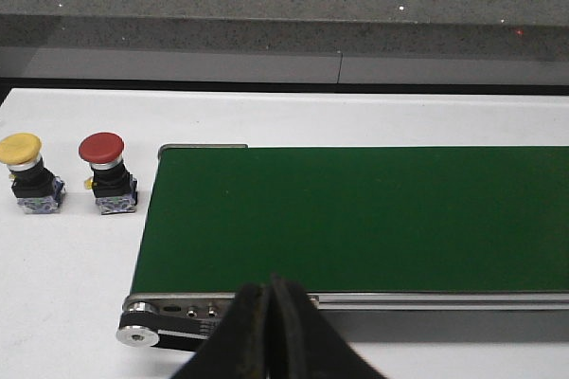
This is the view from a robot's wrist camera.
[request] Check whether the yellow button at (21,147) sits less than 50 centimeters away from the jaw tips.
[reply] Yes
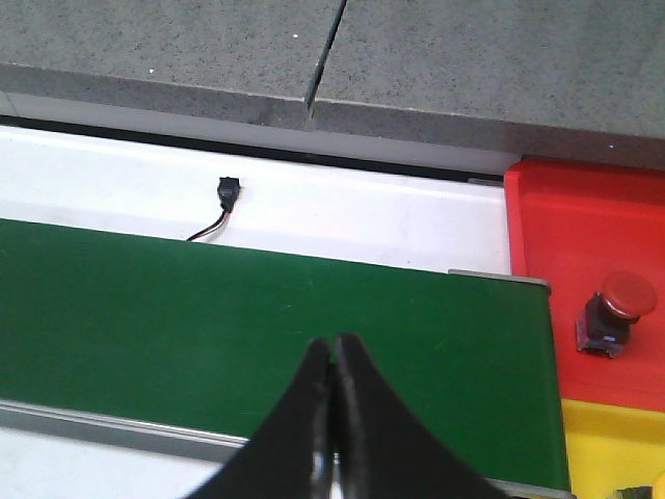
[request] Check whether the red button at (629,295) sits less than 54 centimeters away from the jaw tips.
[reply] Yes
